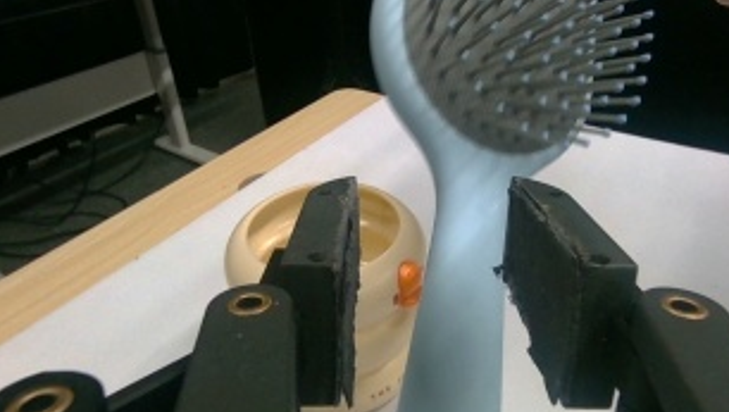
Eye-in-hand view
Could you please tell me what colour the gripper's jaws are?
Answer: The gripper's jaws are black.
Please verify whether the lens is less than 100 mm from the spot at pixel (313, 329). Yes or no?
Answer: yes
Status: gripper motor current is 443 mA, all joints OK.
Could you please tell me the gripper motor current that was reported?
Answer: 443 mA
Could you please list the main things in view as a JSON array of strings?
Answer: ["hairbrush", "round cream container", "gripper jaws", "table", "white sheet", "cables"]
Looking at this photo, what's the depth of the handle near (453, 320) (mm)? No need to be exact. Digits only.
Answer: 130
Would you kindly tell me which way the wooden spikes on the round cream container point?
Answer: The round cream container doesn't have wooden spikes; its visible outer surface is smooth, with a small orange piece on it.
